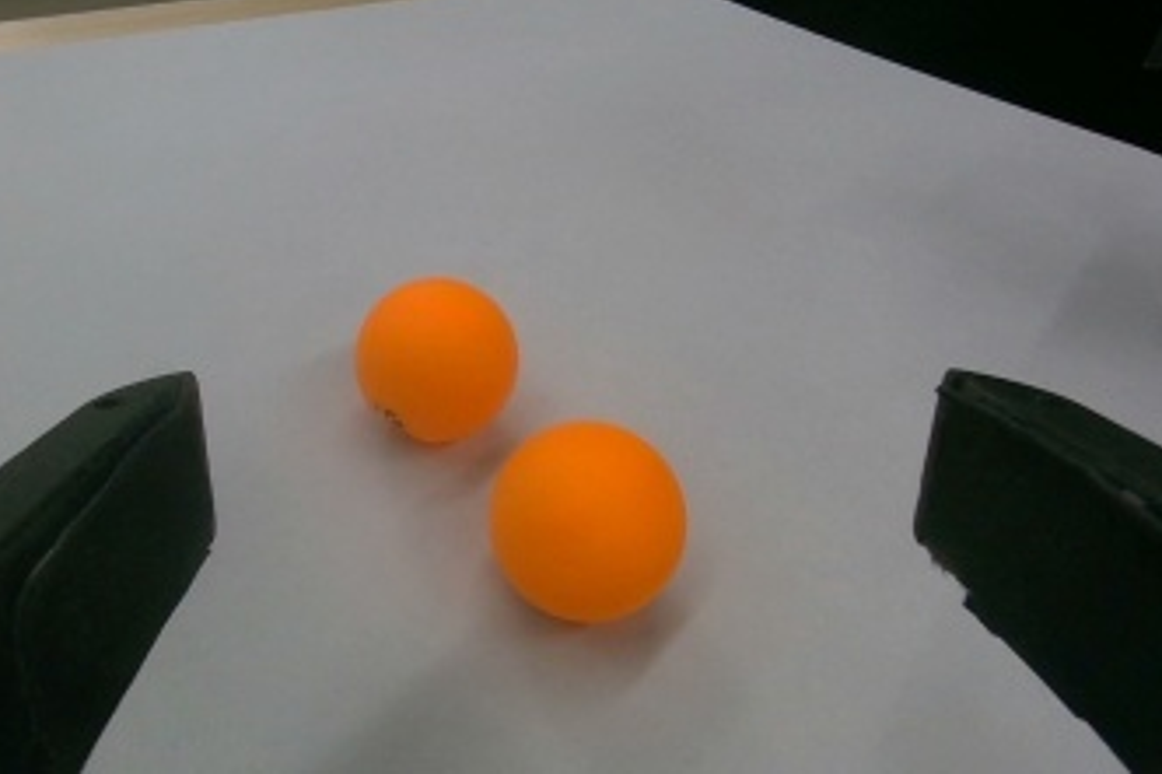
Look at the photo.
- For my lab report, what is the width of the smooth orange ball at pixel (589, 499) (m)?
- I'd say 0.04 m.
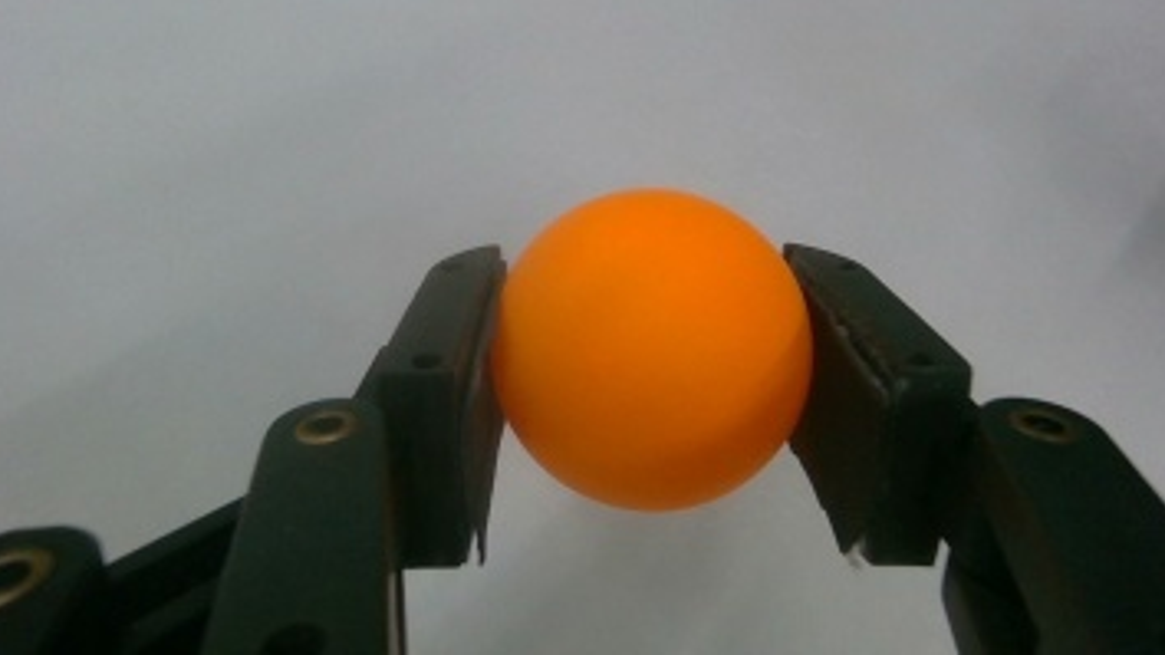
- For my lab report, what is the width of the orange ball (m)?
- I'd say 0.03 m.
